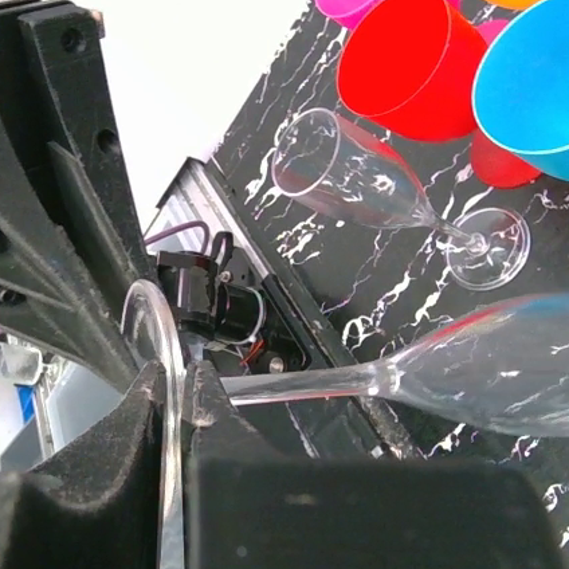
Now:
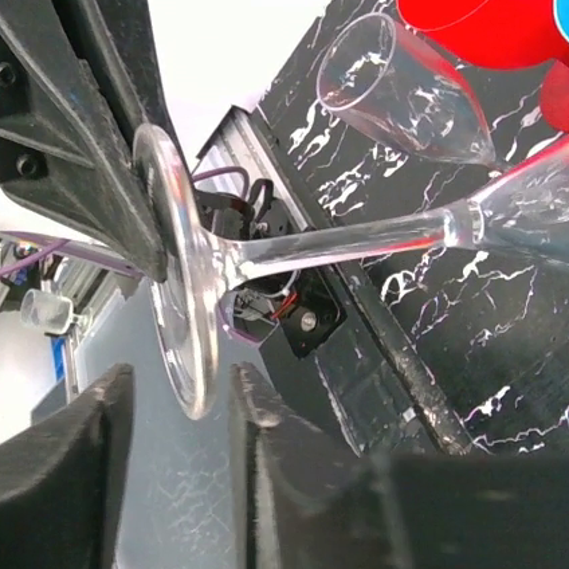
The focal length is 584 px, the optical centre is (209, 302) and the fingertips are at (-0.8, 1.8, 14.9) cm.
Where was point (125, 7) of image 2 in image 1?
[107, 170]
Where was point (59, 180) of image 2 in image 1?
[39, 308]
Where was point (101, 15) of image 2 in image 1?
[87, 180]
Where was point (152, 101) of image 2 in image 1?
[135, 250]
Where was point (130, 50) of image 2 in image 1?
[114, 207]
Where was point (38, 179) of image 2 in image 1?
[18, 304]
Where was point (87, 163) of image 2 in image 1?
[68, 308]
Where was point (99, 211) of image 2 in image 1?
[81, 343]
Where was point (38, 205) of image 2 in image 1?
[20, 332]
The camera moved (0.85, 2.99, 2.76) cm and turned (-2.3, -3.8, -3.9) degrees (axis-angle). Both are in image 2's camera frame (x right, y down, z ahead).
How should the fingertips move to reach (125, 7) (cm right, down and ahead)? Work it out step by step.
In image 1: (107, 170)
Lens distortion: small
Without the rotation = (107, 170) rotated by (2.3, 3.8, 3.9) degrees = (156, 141)
Disparity in y = 141 − 7 = 134 px
Pixels from centre = 141 − 302 = -161 px
Depth = (focal length × move down − pixels from centre × move ahead) / disparity = (584 × 2.99 − (-161) × 2.76) / 134 = (1746.16 − (-444.36)) / 134 = 2190.52 / 134 = 16.3 cm
Right of the camera = (x − centre x) × depth / focal length = (125 − 209) × 16.3 / 584 = -2.3 cm
Down from the camera = (y − centre y) × depth / focal length = (7 − 302) × 16.3 / 584 = -8.2 cm
From the fingertips = (right, down, depth) − fingertips = (-2.3, -8.2, 16.3) − (-0.8, 1.8, 14.9) = (-1.5, -10.0, 1.4) cm
Is that point where the fingertips would close? no
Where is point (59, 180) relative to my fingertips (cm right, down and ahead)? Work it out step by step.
In image 1: (39, 308)
Lens distortion: small
Without the rotation = (39, 308) rotated by (2.3, 3.8, 3.9) degrees = (81, 275)
Disparity in y = 275 − 180 = 95 px
Pixels from centre = 275 − 302 = -27 px
Depth = (focal length × move down − pixels from centre × move ahead) / disparity = (584 × 2.99 − (-27) × 2.76) / 95 = (1746.16 − (-74.52)) / 95 = 1820.68 / 95 = 19.2 cm
Right of the camera = (x − centre x) × depth / focal length = (59 − 209) × 19.2 / 584 = -4.9 cm
Down from the camera = (y − centre y) × depth / focal length = (180 − 302) × 19.2 / 584 = -4.0 cm
From the fingertips = (right, down, depth) − fingertips = (-4.9, -4.0, 19.2) − (-0.8, 1.8, 14.9) = (-4.1, -5.8, 4.3) cm
Is that point where the fingertips would close? no
